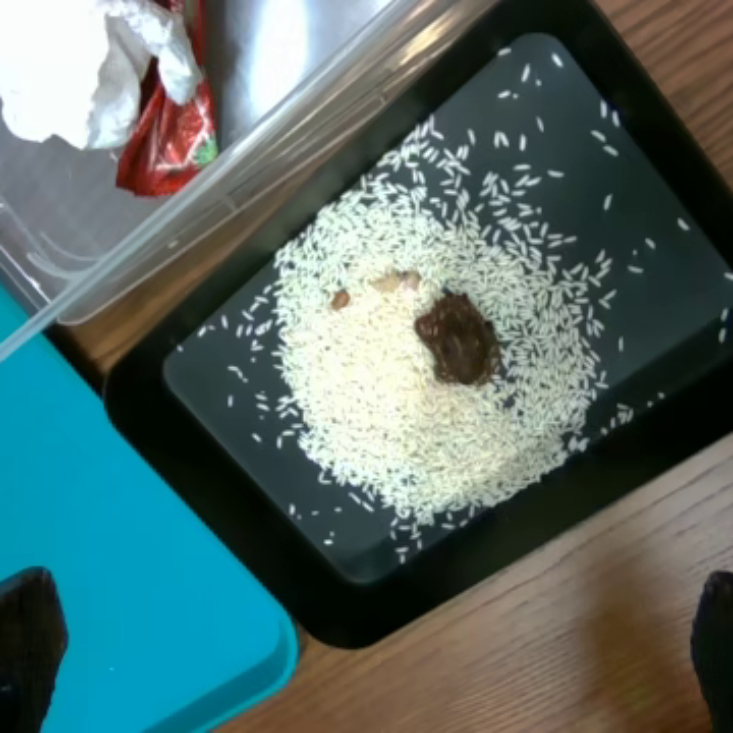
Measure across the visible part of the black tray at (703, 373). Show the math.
Actual size ≈ 27.6 cm
Edge pixels: (205, 520), (702, 158)
Apparent size = √((702 - 205)² + (520 - 158)²) = 615 px
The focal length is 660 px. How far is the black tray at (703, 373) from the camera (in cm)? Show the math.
Distance from the camera = focal length × actual size / apparent size = 660 × 27.6 / 615 = 29.6 cm
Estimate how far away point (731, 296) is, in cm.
28.7
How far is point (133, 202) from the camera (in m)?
0.319
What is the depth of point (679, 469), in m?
0.317
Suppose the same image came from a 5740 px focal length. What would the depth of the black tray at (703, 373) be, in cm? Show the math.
Distance from the camera = focal length × actual size / apparent size = 5740 × 27.6 / 615 = 257.6 cm
